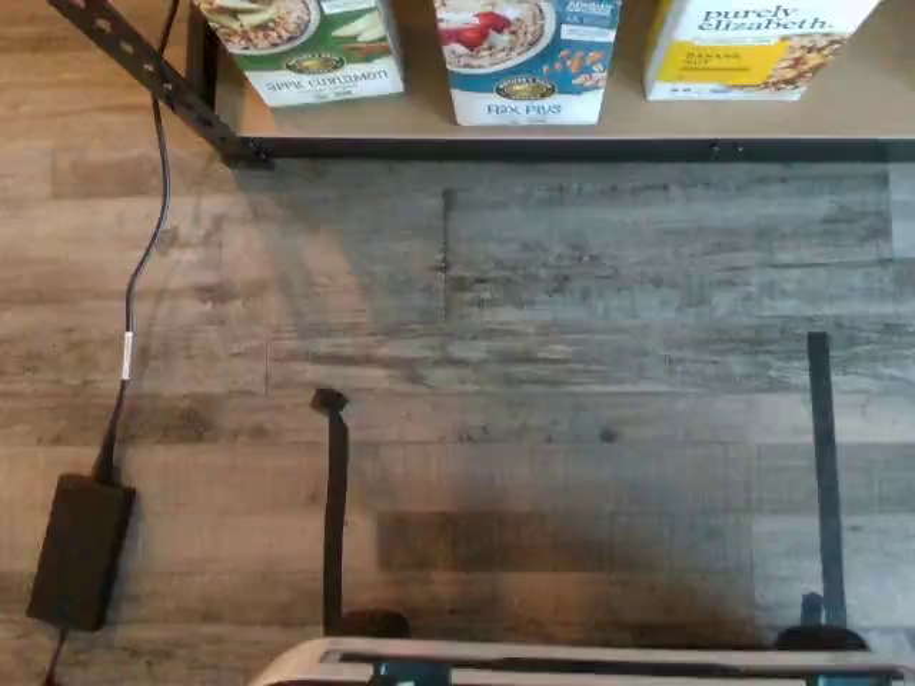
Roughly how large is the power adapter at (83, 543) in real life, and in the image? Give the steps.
Actual size ~ 14.3 cm
Endpoints: (63, 629), (98, 480)
Apparent size = sqrt((98 - 63)**2 + (629 - 480)**2) = 153 px
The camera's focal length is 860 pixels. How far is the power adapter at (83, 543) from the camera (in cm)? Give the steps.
Distance = focal length * actual size / apparent size = 860 * 14.3 / 153 = 80.4 cm
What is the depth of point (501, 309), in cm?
83.9
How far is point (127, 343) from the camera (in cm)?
86.8
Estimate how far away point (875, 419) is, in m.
0.806
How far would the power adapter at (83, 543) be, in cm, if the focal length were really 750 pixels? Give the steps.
Distance = focal length * actual size / apparent size = 750 * 14.3 / 153 = 70.1 cm
